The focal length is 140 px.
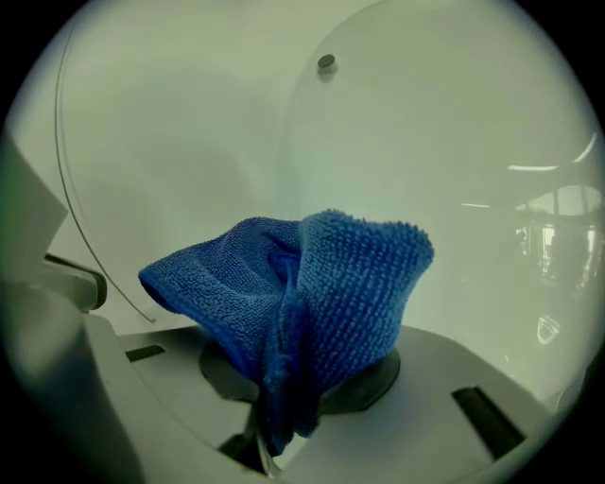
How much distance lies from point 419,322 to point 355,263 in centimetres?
12.6

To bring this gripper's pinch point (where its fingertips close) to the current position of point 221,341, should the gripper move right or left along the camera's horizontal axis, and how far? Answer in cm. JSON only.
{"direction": "left", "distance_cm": 3.3}

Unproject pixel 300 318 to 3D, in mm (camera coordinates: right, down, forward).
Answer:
(-1, 35, 58)

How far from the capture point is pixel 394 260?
4.7 cm

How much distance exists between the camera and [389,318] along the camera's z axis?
0.047m

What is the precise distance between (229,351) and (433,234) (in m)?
0.156

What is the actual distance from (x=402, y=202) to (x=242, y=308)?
0.447ft

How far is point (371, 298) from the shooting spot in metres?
0.049

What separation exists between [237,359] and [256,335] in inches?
0.64

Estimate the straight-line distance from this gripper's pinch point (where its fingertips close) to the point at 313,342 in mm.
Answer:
53

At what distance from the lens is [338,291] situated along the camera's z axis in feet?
0.173

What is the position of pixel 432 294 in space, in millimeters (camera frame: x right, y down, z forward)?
(111, 48, 94)

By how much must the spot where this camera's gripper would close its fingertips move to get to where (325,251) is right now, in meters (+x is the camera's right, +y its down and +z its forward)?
(0.016, -0.048, -0.049)

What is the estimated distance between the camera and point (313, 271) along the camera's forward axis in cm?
6.0

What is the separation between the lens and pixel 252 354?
5.9 centimetres

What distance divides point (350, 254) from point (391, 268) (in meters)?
0.017

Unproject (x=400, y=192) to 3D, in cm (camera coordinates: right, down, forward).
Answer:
(8.0, -3.9, 10.2)

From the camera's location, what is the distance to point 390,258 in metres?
0.048

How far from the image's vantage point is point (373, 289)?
49mm

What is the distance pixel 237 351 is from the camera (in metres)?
0.056
